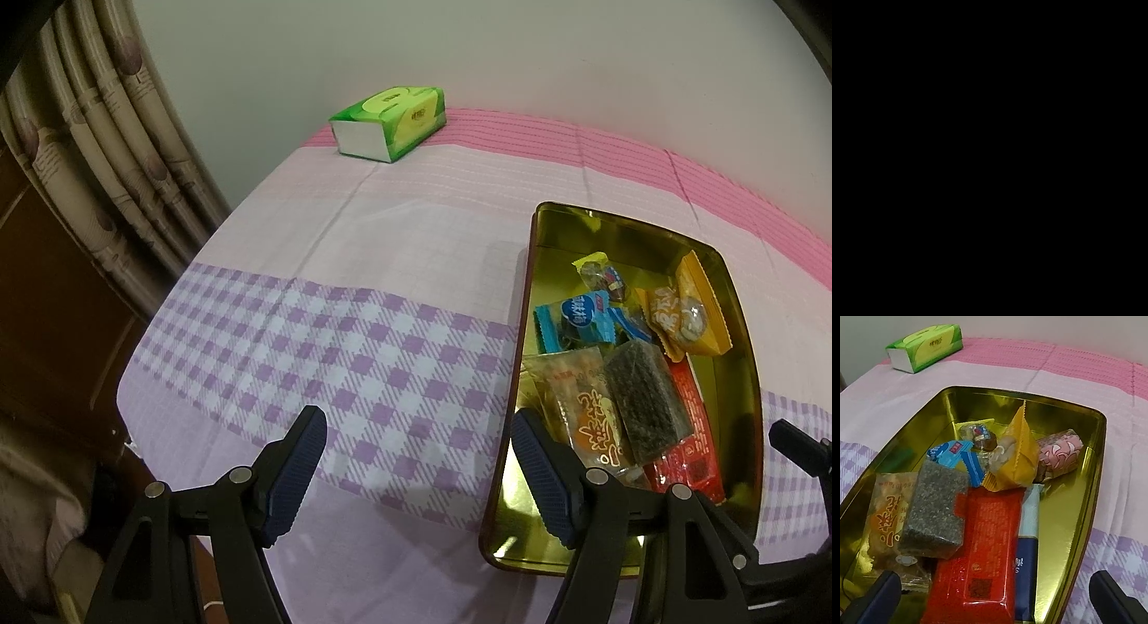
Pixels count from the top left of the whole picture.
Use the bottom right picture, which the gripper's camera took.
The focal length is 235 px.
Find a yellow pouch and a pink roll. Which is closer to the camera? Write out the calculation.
Yellow pouch: at (1015, 461), depth ≈ 14.9 cm
Pink roll: at (1059, 453), depth ≈ 18.8 cm
Depths: 14.9 < 18.8
Closer: yellow pouch
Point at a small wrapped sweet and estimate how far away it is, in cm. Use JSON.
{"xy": [977, 434], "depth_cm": 21.4}
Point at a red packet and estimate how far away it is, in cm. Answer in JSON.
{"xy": [976, 563], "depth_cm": 14.3}
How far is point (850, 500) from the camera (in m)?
0.164
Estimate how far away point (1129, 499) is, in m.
0.191
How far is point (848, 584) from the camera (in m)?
0.165
